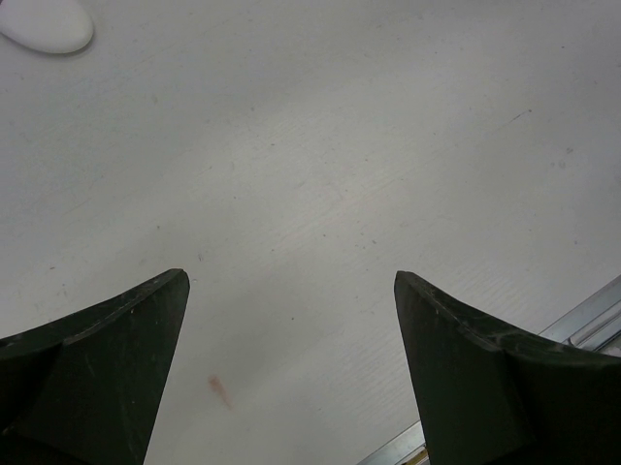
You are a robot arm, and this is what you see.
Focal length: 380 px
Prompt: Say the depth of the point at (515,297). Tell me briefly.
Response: Looks like 31 cm.

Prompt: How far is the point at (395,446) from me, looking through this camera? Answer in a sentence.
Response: The depth is 29 cm.

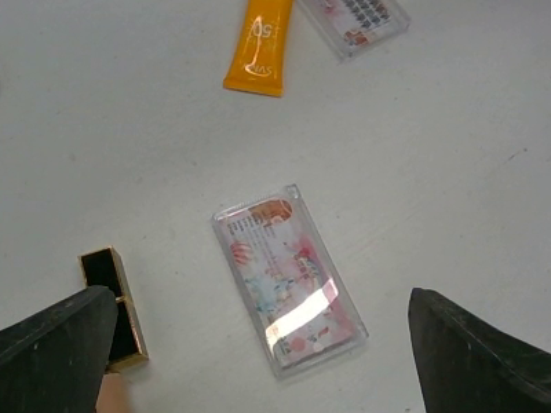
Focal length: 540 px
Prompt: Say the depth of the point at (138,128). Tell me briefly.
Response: Looks like 41 cm.

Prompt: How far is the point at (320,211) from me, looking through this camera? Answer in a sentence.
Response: The depth is 38 cm.

